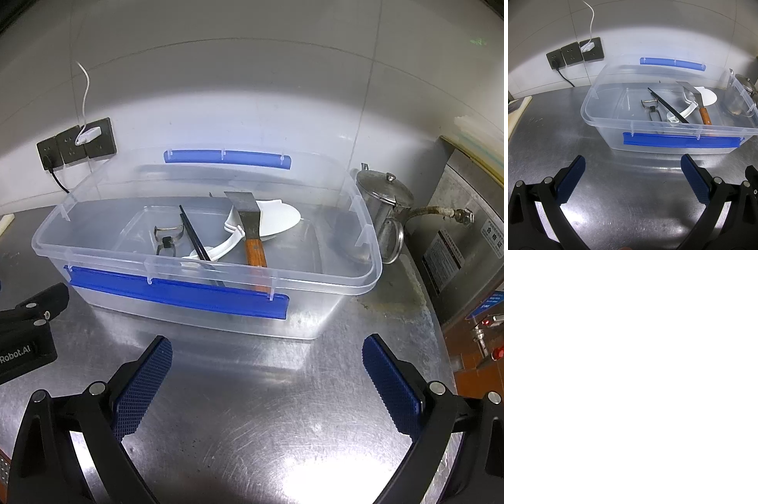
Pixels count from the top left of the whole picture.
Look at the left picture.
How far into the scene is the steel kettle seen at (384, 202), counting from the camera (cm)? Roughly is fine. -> 24
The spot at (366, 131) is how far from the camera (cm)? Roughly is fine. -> 31
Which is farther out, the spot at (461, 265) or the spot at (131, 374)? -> spot at (461, 265)
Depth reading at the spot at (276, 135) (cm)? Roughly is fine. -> 34
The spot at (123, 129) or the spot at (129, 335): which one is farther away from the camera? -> spot at (123, 129)
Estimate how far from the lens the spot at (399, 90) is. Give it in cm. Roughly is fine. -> 25
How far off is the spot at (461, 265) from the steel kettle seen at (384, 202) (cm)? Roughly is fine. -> 17
